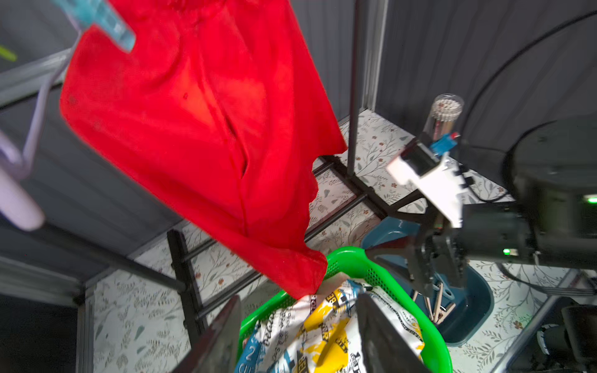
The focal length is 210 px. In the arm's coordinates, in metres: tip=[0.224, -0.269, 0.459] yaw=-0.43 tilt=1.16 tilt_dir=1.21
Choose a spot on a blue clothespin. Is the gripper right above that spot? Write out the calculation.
Blue clothespin: pixel (94, 14)
Going straight down, the gripper lands at: (326, 346)
Offset right in the image ≈ -0.110 m
Offset up in the image ≈ 0.132 m
Image right, in the arm's axes = (cos(yaw), sin(yaw)) = (cos(-0.43), sin(-0.43)) = (0.909, -0.417)
Image up, in the arm's axes = (-sin(yaw), cos(yaw)) = (0.417, 0.909)
Move = offset right * image right + offset up * image up = -0.110 * (0.909, -0.417) + 0.132 * (0.417, 0.909) = (-0.045, 0.166) m
Goal = tip + move = (0.224, -0.269) + (-0.045, 0.166) = (0.179, -0.103) m
Length of the move = sqrt((-0.045)^2 + 0.166^2) = 0.172 m
Lined up (within 0.02 m)? 0.172 >= 0.02, so no
